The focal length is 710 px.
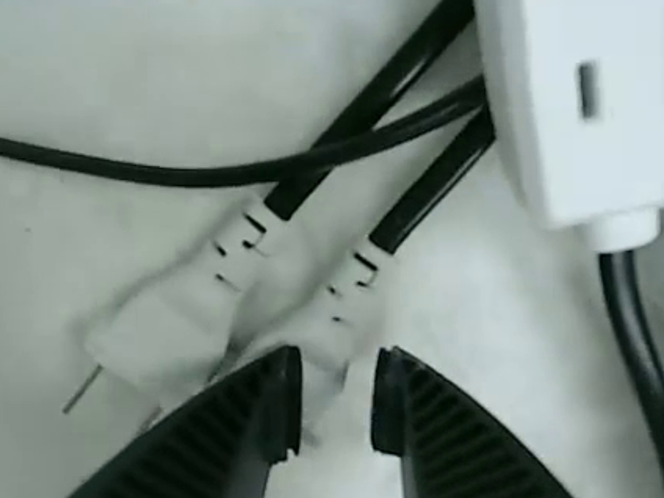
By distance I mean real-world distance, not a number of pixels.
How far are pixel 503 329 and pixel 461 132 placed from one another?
0.038 meters

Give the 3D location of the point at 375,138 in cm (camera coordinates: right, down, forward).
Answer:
(0.7, -1.7, 11.0)

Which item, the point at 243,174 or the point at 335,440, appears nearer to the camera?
the point at 243,174

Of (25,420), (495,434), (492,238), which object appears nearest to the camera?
(495,434)

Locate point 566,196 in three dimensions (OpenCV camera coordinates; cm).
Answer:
(2.9, -0.7, 8.9)

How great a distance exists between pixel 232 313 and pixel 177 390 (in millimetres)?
19

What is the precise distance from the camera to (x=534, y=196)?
9.2cm

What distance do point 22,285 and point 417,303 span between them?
0.075 metres

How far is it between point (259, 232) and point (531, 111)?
2.10 inches

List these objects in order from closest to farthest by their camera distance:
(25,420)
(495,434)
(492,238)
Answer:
(495,434) → (492,238) → (25,420)

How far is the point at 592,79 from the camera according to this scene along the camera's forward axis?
0.276 ft

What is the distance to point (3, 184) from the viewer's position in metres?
0.130

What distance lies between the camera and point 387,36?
0.374ft

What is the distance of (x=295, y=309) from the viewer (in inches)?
5.11

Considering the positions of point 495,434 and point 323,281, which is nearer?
point 495,434

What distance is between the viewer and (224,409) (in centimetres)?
11.1

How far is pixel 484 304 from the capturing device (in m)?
0.128

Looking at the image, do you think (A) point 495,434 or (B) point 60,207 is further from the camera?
(B) point 60,207

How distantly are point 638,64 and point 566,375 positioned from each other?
66 mm

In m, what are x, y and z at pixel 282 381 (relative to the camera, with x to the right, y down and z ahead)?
(-0.008, 0.022, 0.119)

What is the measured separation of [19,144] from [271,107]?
1.71 inches

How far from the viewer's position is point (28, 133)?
127mm

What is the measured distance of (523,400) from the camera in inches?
5.26
